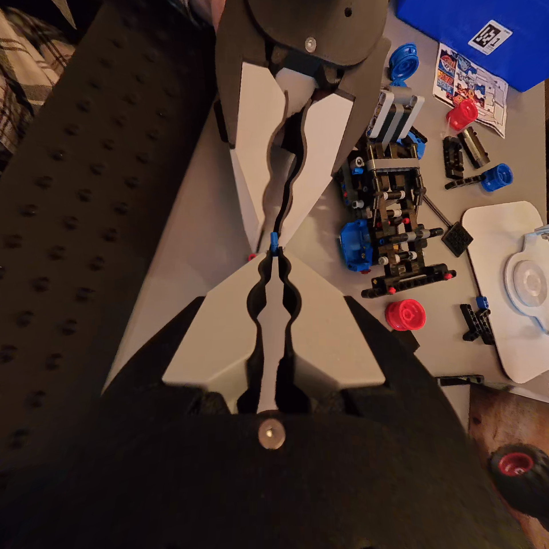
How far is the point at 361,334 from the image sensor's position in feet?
0.255

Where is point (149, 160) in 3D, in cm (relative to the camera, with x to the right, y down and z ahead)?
(-9.6, -8.8, 17.8)

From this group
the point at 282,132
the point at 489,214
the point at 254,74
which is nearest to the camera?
the point at 254,74

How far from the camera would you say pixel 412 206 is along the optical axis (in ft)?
0.694

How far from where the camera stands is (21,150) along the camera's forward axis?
0.153 m

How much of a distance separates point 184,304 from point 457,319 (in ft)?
0.994

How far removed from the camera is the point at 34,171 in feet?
0.504

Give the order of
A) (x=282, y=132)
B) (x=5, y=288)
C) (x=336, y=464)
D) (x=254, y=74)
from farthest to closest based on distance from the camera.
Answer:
(x=282, y=132), (x=5, y=288), (x=254, y=74), (x=336, y=464)

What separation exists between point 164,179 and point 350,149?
5.53 inches

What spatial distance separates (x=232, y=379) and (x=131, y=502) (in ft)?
0.102

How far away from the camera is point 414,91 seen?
0.308 m

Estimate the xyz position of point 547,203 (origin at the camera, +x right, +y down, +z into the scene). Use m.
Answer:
(0.436, -0.113, 0.368)

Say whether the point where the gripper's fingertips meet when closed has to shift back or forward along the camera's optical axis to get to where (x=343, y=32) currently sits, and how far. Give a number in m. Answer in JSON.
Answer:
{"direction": "back", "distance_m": 0.035}

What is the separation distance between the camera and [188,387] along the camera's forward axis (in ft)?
0.204

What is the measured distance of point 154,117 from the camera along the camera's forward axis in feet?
0.601

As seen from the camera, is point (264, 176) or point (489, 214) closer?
point (264, 176)

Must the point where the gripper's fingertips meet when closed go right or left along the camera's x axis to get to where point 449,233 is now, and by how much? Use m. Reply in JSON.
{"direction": "right", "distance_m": 0.215}

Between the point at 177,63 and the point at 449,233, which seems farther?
the point at 449,233

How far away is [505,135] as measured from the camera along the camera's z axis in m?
0.355

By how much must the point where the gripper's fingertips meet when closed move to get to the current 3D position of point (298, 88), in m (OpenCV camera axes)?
(0.014, -0.100, -0.010)

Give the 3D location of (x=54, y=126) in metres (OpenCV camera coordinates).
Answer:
(-0.153, -0.103, 0.161)

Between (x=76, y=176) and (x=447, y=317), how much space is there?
1.231 ft

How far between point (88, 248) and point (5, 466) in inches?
5.19

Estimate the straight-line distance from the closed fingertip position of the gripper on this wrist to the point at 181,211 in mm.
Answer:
101

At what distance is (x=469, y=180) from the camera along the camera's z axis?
11.95 inches

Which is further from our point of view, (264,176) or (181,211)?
(181,211)

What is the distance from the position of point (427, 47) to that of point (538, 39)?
139 mm
